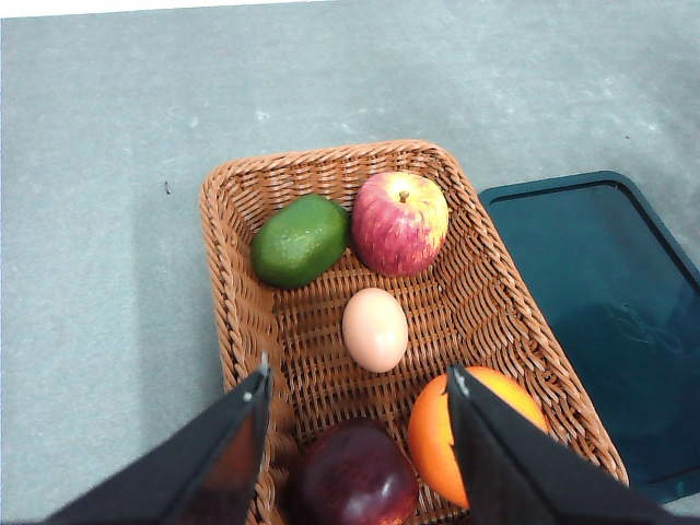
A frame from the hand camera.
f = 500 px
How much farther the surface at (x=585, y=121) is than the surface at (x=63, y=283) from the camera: 16.8 cm.
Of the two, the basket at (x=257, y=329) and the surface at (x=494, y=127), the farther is the surface at (x=494, y=127).
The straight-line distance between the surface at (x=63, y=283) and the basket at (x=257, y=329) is 16.3 cm.
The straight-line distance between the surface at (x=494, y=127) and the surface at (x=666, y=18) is 38.9 cm.
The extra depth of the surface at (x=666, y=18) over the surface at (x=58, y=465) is 39.2 cm.
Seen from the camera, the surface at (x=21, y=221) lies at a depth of 39.9 cm.
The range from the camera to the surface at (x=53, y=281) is 37.1 cm.
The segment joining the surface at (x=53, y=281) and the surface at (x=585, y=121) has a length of 52.6 cm.
